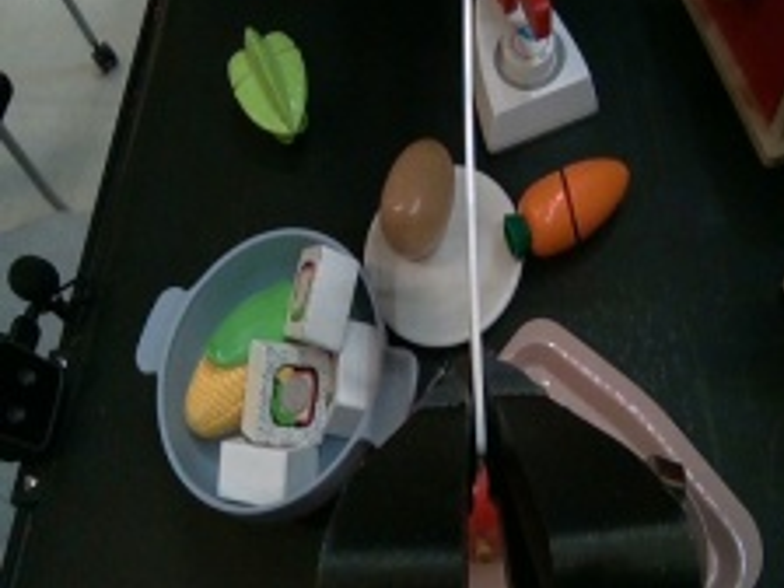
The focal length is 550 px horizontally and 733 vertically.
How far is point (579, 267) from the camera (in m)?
0.335
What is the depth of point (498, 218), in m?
0.349
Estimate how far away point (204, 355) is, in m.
0.300
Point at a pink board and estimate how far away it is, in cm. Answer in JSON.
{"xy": [624, 393], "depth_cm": 29.1}
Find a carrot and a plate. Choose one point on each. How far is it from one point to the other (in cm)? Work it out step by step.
Carrot: at (572, 204), depth ~ 31.9 cm
Plate: at (428, 299), depth ~ 33.6 cm
Gap in the image plane ~ 9.3 cm
Depth gap = 33.6 - 31.9 = 1.7 cm
Straight-line distance = sqrt(gap in the image plane**2 + depth gap**2) = sqrt(9.3**2 + 1.7**2) = 9.5 cm
